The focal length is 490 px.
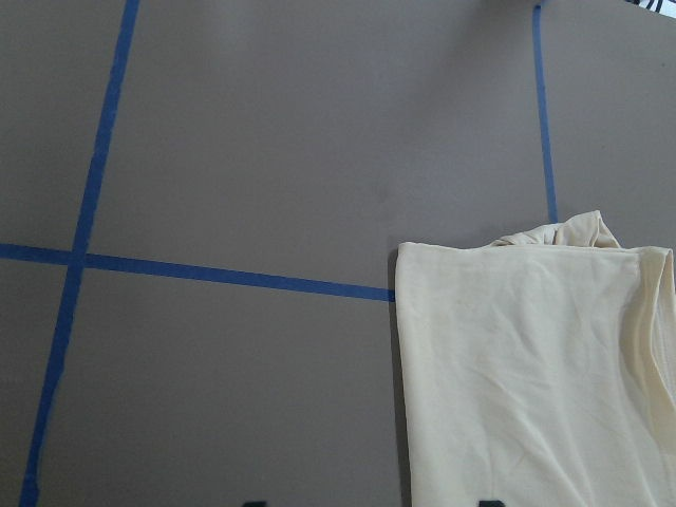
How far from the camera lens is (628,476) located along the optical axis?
41.7cm

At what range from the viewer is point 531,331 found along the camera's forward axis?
42.3 cm

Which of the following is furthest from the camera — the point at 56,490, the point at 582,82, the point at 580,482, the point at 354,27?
the point at 582,82

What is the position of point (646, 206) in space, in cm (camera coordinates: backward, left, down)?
(-51.3, -32.3, -5.2)

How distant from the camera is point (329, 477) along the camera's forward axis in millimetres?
345

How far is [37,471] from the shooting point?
0.969ft

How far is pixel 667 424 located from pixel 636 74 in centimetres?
38.6

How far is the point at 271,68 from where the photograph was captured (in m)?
0.421

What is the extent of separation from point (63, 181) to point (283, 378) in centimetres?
20.9

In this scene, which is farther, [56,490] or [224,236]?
[224,236]

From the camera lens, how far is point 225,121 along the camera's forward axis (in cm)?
39.4

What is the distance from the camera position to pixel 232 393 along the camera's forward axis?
1.118ft

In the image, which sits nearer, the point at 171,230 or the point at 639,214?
the point at 171,230

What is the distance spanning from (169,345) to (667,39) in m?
0.673

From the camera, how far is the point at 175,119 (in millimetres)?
382

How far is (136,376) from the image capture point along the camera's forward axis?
32.5 cm

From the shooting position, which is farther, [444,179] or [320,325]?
[444,179]

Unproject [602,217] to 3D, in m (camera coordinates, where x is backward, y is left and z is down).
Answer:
(-0.491, -0.264, -0.039)

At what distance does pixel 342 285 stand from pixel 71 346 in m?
0.193

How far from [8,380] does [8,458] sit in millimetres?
46

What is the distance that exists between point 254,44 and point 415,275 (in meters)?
0.240

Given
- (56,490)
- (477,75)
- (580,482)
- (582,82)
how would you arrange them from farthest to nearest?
(582,82) → (477,75) → (580,482) → (56,490)

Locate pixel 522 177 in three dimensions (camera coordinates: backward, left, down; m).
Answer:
(-0.472, -0.176, -0.075)
